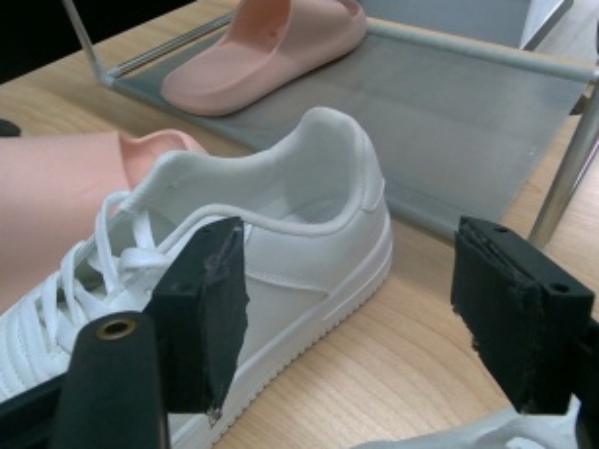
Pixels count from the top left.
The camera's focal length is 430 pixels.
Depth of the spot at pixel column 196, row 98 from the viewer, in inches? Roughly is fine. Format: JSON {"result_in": 15}
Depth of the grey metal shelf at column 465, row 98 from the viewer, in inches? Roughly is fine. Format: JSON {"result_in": 15}
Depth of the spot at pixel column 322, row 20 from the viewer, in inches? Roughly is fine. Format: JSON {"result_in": 17}
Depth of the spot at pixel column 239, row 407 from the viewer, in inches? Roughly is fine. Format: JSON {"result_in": 8}
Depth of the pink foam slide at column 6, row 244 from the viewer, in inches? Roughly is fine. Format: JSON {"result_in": 10}
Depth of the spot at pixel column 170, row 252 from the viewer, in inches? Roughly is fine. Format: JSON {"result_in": 7}
